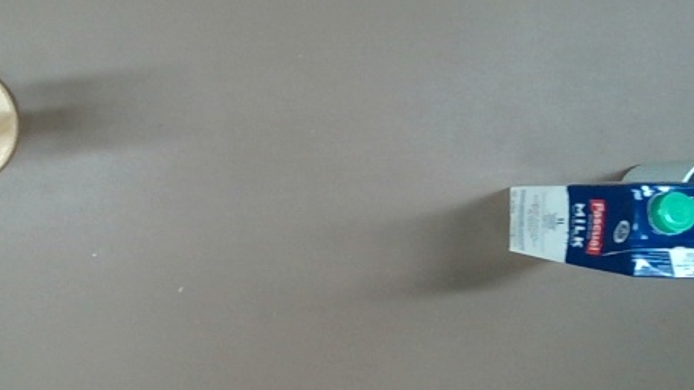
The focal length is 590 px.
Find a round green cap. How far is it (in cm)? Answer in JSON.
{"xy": [674, 210], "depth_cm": 44.2}
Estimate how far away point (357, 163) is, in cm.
62.7
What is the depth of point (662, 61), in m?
0.641
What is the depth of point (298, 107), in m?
0.620
